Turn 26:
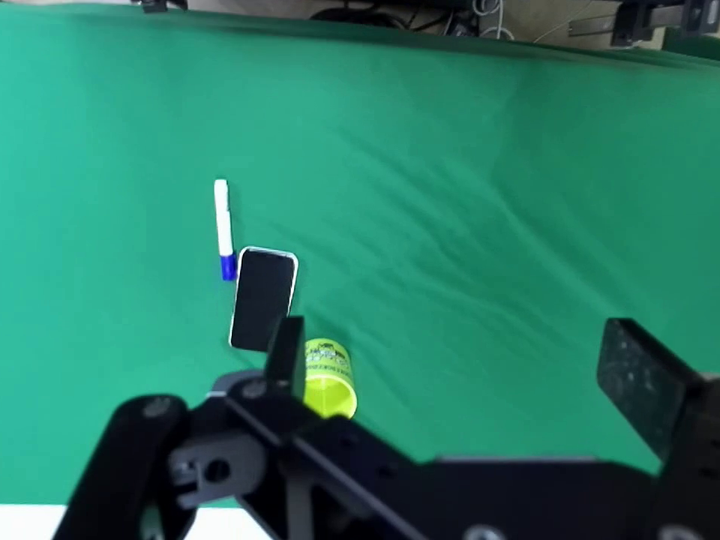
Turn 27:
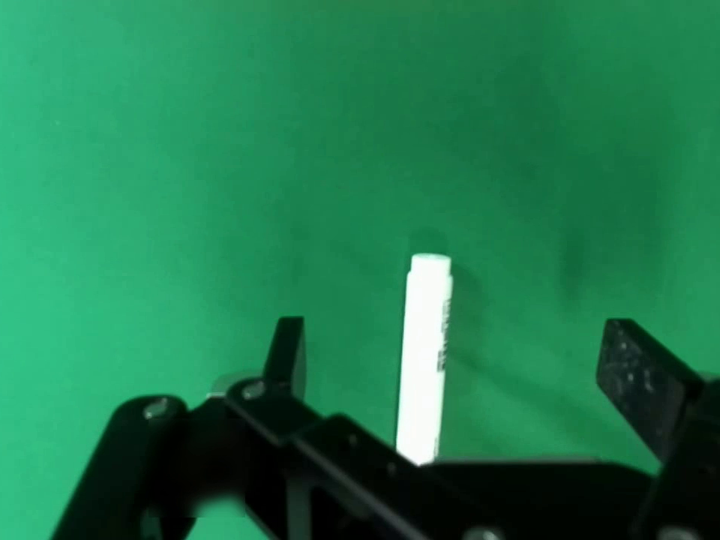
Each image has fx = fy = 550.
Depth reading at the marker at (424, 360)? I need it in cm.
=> 19.0 centimeters.
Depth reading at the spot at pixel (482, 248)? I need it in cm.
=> 18.8 centimeters.
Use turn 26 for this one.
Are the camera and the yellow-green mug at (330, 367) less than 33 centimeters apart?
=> No.
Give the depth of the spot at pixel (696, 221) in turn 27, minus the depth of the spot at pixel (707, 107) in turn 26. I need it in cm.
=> -51.1 centimeters.
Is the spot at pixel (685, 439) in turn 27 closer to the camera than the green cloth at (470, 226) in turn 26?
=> Yes.
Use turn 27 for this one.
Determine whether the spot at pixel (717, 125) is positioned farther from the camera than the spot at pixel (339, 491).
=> Yes.
